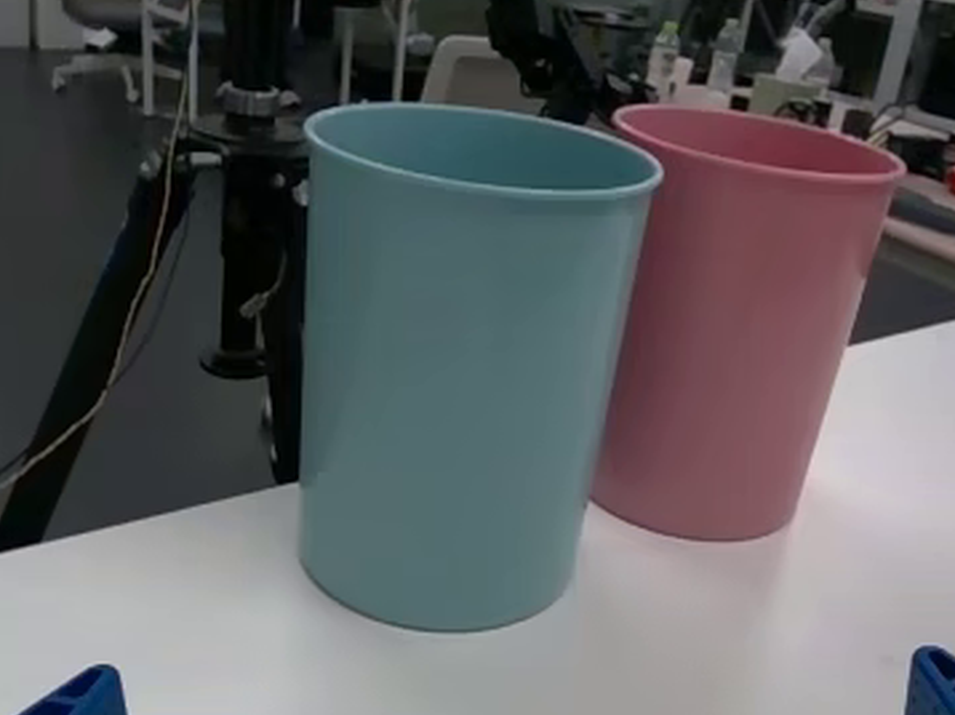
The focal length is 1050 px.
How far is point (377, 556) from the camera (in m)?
0.49
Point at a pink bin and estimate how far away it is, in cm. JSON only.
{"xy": [740, 313], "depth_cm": 55.2}
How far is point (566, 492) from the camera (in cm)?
50.7
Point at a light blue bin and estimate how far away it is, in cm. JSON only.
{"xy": [462, 353], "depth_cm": 44.0}
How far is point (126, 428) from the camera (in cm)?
243.7
